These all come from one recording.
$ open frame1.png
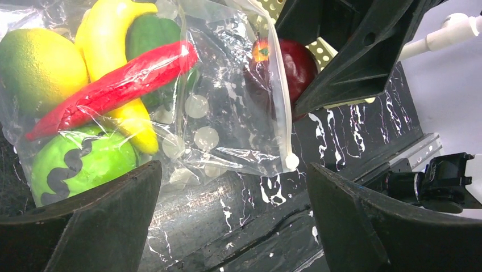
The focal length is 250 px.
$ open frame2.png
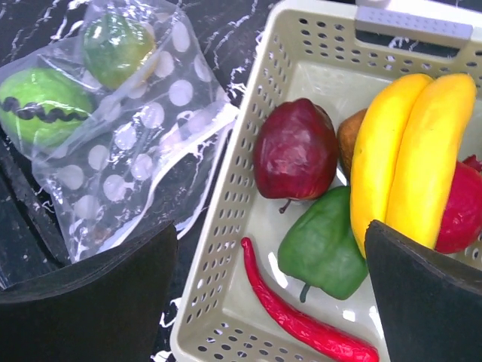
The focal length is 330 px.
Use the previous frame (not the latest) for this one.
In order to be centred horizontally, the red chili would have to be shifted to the right.
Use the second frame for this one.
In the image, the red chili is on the right.
